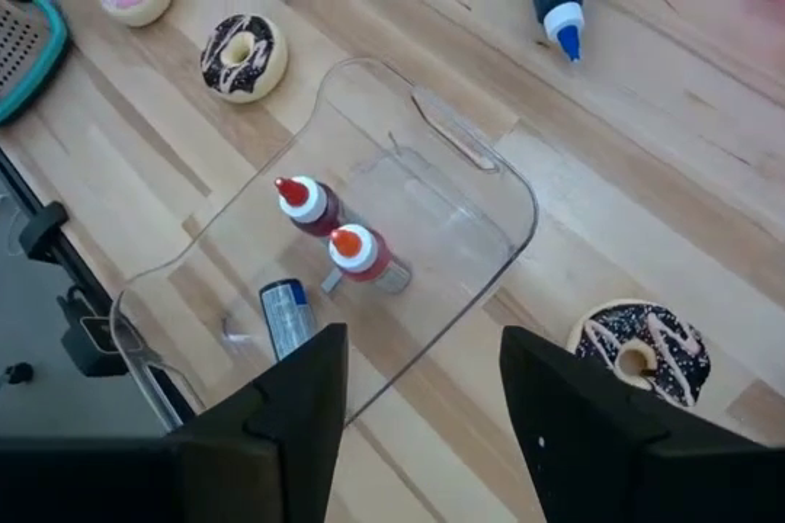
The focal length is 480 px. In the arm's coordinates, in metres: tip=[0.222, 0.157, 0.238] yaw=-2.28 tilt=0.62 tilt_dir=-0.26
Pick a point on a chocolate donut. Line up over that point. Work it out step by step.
Chocolate donut: pixel (631, 333)
Spot straight below the gripper: (499, 354)
Offset right in the image: about 0.085 m
Offset up in the image: about 0.013 m
Image right, in the arm's axes = (cos(yaw), sin(yaw)) = (cos(-2.28), sin(-2.28)) = (-0.651, -0.759)
Image up, in the arm's axes = (-sin(yaw), cos(yaw)) = (0.759, -0.651)
Move = offset right * image right + offset up * image up = 0.085 * (-0.651, -0.759) + 0.013 * (0.759, -0.651) = (-0.045, -0.073) m
Target = tip + move = (0.222, 0.157) + (-0.045, -0.073) = (0.177, 0.084) m
Length of the move = sqrt((-0.045)^2 + (-0.073)^2) = 0.086 m
Lined up before moving (within 0.02 m)? 0.086 >= 0.02, so no
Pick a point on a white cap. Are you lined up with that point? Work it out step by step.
White cap: pixel (356, 263)
Spot straight below the gripper: (499, 354)
Offset right in the image: about -0.073 m
Offset up in the image: about 0.052 m
Image right, in the arm's axes = (cos(yaw), sin(yaw)) = (cos(-2.28), sin(-2.28)) = (-0.651, -0.759)
Image up, in the arm's axes = (-sin(yaw), cos(yaw)) = (0.759, -0.651)
Move = offset right * image right + offset up * image up = -0.073 * (-0.651, -0.759) + 0.052 * (0.759, -0.651) = (0.087, 0.022) m
Target = tip + move = (0.222, 0.157) + (0.087, 0.022) = (0.309, 0.179) m
Length of the move = sqrt(0.087^2 + 0.022^2) = 0.090 m
Lined up (within 0.02 m)? 0.090 >= 0.02, so no
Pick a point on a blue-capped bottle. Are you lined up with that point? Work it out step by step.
Blue-capped bottle: pixel (563, 34)
Spot straight below the gripper: (499, 354)
Offset right in the image: about 0.060 m
Offset up in the image: about 0.236 m
Image right, in the arm's axes = (cos(yaw), sin(yaw)) = (cos(-2.28), sin(-2.28)) = (-0.651, -0.759)
Image up, in the arm's axes = (-sin(yaw), cos(yaw)) = (0.759, -0.651)
Move = offset right * image right + offset up * image up = 0.060 * (-0.651, -0.759) + 0.236 * (0.759, -0.651) = (0.140, -0.199) m
Target = tip + move = (0.222, 0.157) + (0.140, -0.199) = (0.362, -0.042) m
Length of the move = sqrt(0.140^2 + (-0.199)^2) = 0.243 m
Lined up (within 0.02 m)? 0.243 >= 0.02, so no
